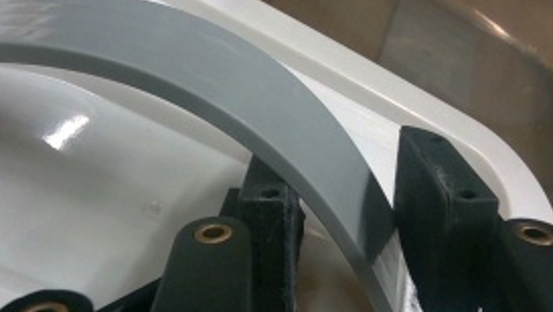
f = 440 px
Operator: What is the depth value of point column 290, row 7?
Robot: 220 millimetres
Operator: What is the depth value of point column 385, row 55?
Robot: 222 millimetres
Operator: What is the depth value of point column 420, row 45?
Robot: 233 millimetres
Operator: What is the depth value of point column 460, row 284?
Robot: 80 millimetres
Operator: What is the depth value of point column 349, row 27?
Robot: 225 millimetres
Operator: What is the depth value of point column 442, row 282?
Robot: 80 millimetres
